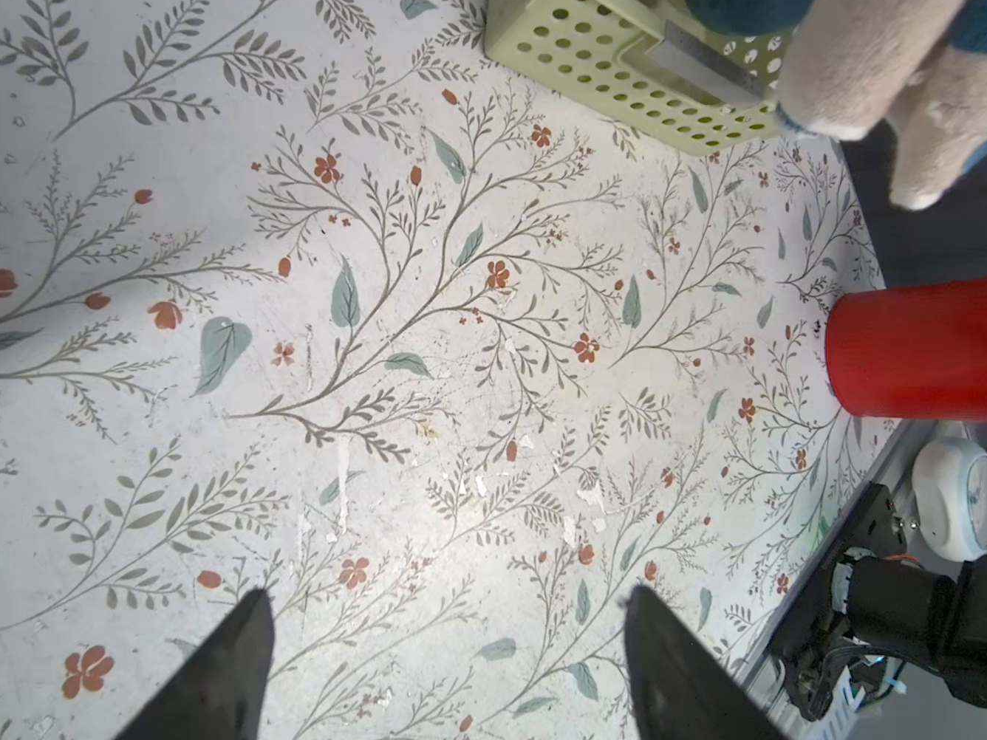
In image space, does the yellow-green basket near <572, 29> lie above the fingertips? yes
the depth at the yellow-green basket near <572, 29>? 24.9 cm
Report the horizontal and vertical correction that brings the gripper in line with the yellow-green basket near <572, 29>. 6.7 cm to the right; 10.3 cm up
